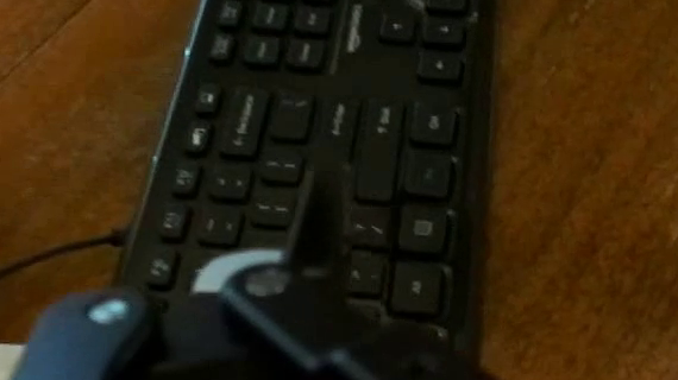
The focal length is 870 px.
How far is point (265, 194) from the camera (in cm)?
33.9
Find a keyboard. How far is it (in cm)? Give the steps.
Location: (338, 73)
Edges: (185, 60), (490, 109)
Size in the image = sqrt((490 - 185)^2 + (109 - 60)^2) = 309 px
Real size ≈ 13.3 cm
Distance = focal length * real size / size in the image = 870 * 13.3 / 309 = 37.4 cm
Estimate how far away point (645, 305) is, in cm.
32.7
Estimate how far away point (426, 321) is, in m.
0.316
